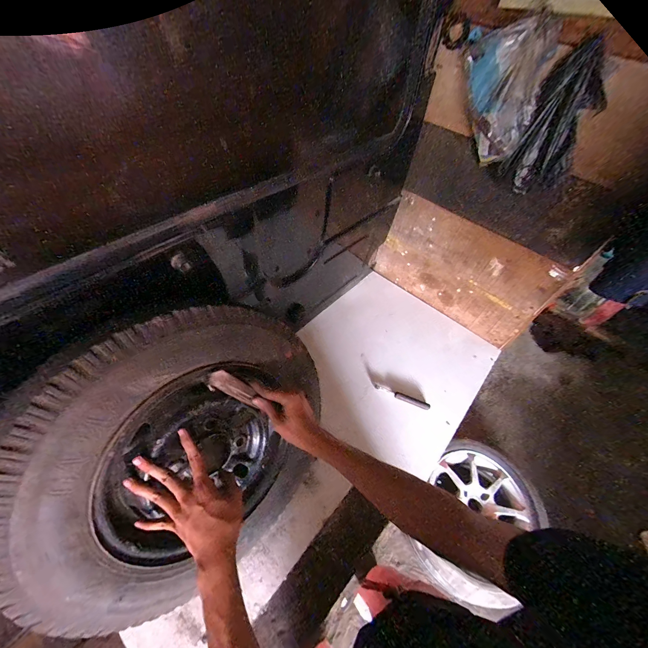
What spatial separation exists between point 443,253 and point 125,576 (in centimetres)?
103.9

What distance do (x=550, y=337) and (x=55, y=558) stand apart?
9.088 ft

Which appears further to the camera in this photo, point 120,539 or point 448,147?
point 448,147

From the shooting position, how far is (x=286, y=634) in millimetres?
555

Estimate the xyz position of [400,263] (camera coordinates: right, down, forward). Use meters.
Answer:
(0.287, -0.226, 1.068)

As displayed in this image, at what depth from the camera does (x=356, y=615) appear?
1.000 m

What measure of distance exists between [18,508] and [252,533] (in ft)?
1.429

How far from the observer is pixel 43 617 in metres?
0.343

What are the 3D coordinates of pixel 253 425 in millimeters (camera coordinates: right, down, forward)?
(-136, 197, 552)

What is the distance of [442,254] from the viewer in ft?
3.081

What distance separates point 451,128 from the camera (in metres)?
0.709

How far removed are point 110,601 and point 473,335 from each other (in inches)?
42.82

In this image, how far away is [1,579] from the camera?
1.042ft

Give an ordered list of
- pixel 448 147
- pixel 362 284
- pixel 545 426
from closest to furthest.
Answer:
pixel 448 147, pixel 362 284, pixel 545 426

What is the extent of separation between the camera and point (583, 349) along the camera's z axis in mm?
2095

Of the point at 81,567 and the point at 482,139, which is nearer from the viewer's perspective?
the point at 81,567

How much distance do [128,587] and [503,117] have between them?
3.463 ft

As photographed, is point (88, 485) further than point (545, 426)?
No

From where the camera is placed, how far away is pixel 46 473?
0.321m

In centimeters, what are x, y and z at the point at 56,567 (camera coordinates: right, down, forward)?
(-32.3, 29.4, 34.5)

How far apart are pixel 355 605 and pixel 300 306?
1087 mm

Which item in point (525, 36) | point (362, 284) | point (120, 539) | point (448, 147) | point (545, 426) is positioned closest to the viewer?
point (120, 539)

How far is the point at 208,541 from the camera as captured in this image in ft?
1.196
